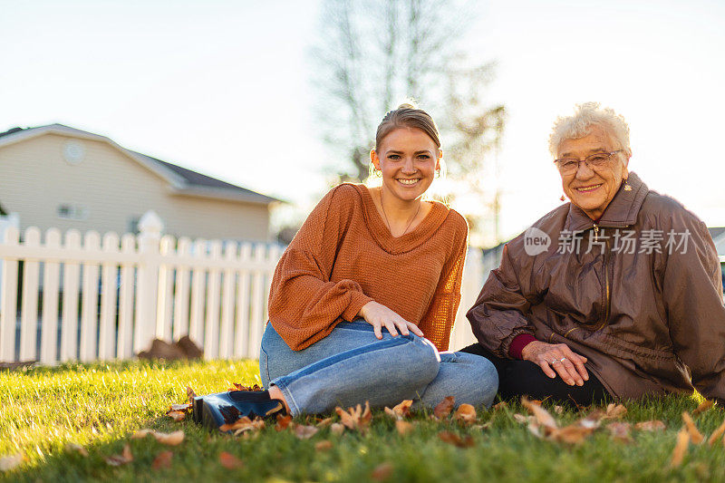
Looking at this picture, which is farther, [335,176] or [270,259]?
[335,176]

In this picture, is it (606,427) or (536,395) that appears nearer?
(606,427)

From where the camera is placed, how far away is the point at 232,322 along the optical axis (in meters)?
7.07

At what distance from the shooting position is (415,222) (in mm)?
3377

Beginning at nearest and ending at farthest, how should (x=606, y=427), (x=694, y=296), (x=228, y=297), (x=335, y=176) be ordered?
(x=606, y=427) → (x=694, y=296) → (x=228, y=297) → (x=335, y=176)

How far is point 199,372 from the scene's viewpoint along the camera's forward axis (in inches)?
170

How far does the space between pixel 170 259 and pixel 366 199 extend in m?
3.82

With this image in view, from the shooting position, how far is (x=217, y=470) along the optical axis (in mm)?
1688

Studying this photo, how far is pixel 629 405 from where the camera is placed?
112 inches

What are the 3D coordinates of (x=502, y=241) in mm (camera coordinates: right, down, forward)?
(3919, 0, 16734)

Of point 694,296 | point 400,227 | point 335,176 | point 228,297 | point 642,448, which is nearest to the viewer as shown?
point 642,448

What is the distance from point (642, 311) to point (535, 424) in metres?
1.11

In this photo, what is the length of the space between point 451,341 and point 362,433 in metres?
5.19

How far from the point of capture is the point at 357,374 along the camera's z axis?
2.51 metres

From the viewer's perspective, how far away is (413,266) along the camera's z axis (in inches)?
128

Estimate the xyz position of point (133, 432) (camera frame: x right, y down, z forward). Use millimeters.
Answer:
(-894, 747, 2336)

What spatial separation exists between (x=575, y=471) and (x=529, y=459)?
4.4 inches

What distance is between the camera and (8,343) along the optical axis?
584 centimetres

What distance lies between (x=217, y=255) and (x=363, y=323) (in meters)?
4.28

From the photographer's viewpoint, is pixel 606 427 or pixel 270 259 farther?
pixel 270 259

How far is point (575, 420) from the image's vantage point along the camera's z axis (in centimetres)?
246

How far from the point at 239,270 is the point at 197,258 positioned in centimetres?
53

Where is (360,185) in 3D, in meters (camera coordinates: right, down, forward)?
(-0.01, -0.32, 3.43)
